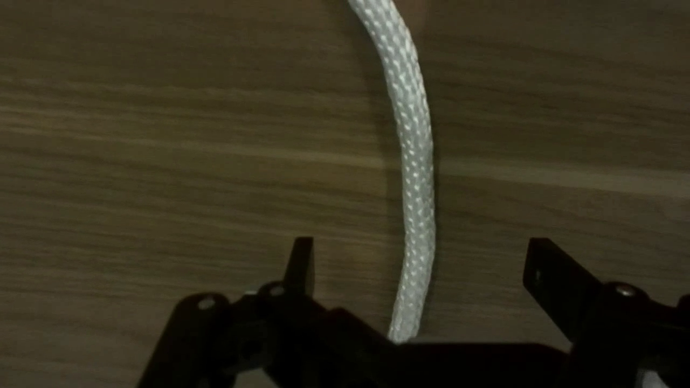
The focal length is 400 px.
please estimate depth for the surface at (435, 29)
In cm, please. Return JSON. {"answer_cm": 15.5}
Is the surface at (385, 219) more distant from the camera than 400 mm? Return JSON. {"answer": false}
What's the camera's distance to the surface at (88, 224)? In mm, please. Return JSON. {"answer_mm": 172}
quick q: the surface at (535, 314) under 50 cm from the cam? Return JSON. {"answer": true}
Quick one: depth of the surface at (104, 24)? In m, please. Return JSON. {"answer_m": 0.149}
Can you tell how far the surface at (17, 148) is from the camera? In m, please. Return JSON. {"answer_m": 0.161}
